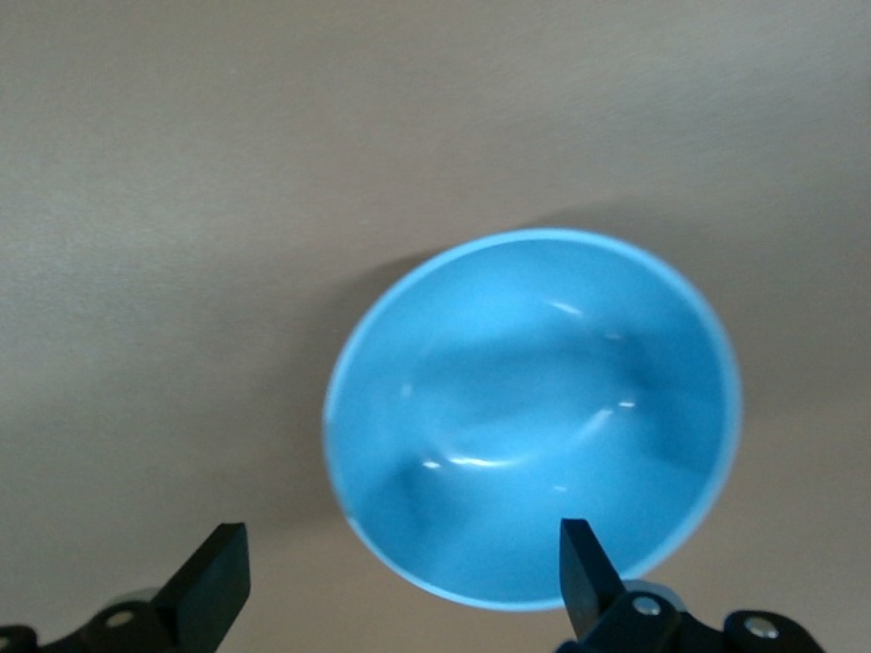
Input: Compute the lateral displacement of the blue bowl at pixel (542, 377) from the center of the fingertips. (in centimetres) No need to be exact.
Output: Right: 5 centimetres.
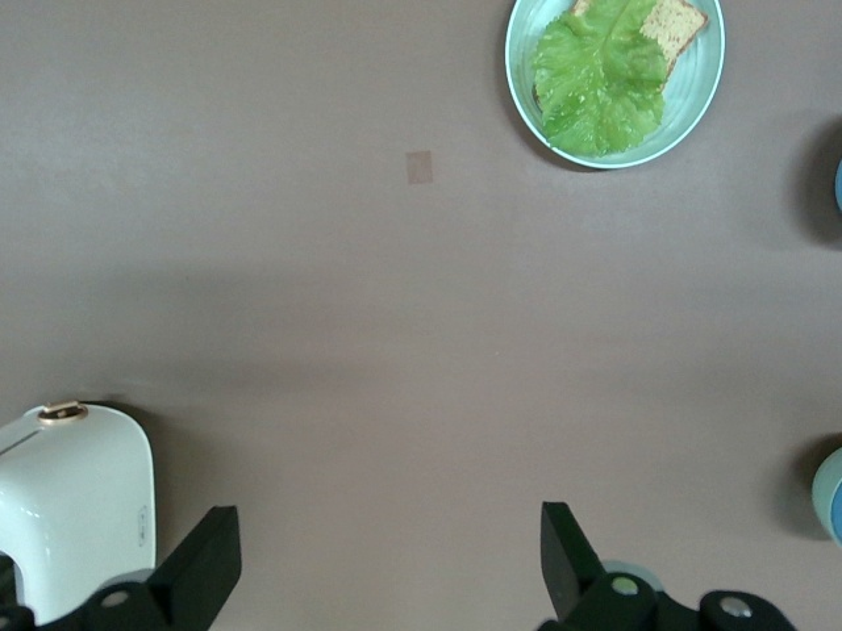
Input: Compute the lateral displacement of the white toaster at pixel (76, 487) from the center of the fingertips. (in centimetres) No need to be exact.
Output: Left: 28 centimetres.
